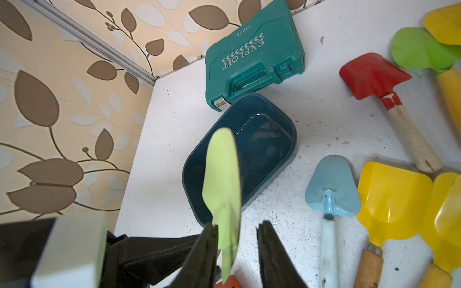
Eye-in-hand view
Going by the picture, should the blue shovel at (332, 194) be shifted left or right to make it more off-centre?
right
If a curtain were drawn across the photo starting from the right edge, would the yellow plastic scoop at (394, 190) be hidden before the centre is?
yes
